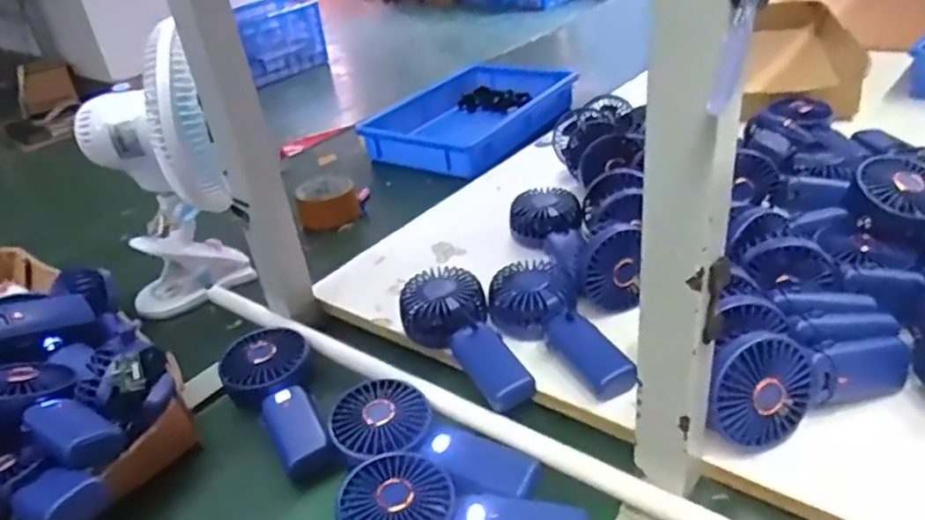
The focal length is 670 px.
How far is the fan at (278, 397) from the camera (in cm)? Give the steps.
Edge pixels: (235, 340), (331, 468)
True span ≈ 14.9 cm
Span in pixels = √((331 − 235)² + (468 − 340)²) = 160 px
Depth = focal length × true span / span in pixels = 670 × 14.9 / 160 = 62.4 cm
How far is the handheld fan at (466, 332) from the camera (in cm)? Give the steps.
Edge pixels: (422, 270), (502, 413)
True span ≈ 15.5 cm
Span in pixels = √((502 − 422)² + (413 − 270)²) = 164 px
Depth = focal length × true span / span in pixels = 670 × 15.5 / 164 = 63.3 cm
